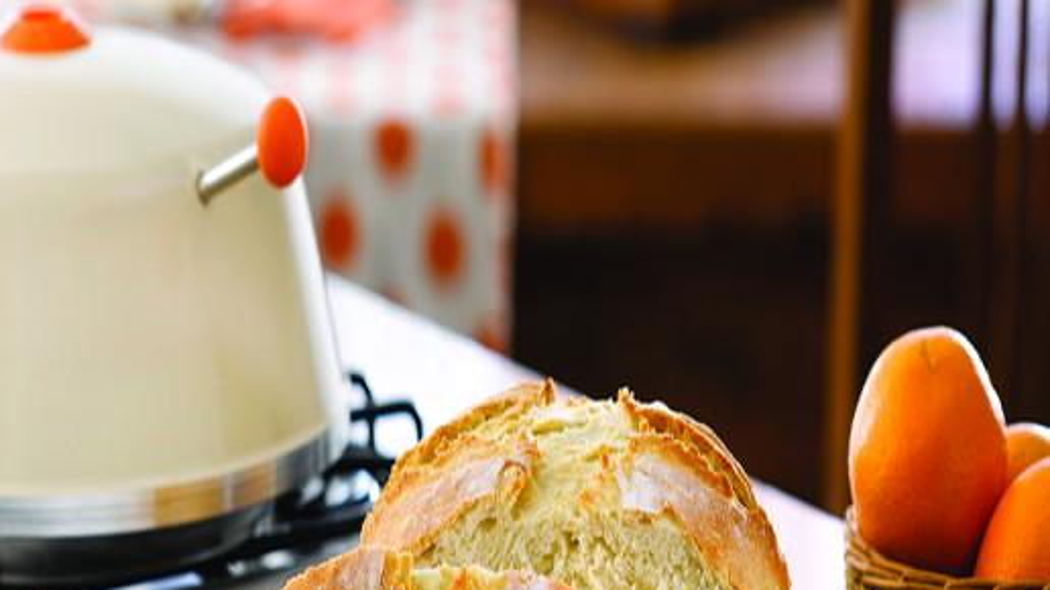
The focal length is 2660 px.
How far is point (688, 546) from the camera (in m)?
0.833
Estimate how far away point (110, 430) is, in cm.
92.1
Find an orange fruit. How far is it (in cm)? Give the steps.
Location: (926, 452)
Endpoints: (924, 568), (930, 328)
Apparent span = √((930 - 924)² + (568 - 328)²) = 240 px
Real span ≈ 7.8 cm
Distance from the camera = focal length · real span / apparent span = 2660 · 7.8 / 240 = 86.5 cm
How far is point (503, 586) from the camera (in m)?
0.799
